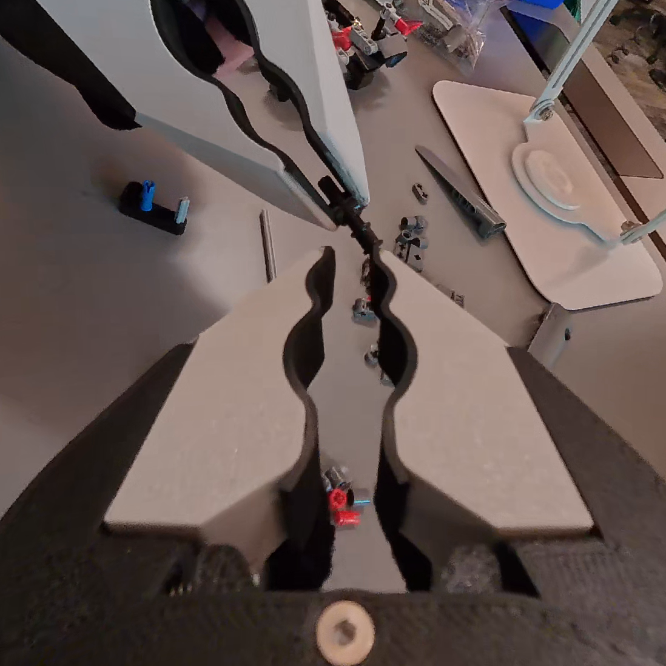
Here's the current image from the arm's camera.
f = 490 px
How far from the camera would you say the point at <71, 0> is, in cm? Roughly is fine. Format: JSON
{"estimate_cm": 13}
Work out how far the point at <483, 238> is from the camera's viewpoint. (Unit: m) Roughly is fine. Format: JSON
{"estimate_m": 0.34}
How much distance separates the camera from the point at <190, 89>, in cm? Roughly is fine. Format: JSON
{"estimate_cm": 13}
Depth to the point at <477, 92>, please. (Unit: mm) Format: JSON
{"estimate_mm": 421}
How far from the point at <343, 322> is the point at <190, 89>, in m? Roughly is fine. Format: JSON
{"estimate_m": 0.15}
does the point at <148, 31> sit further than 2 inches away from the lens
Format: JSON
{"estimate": true}
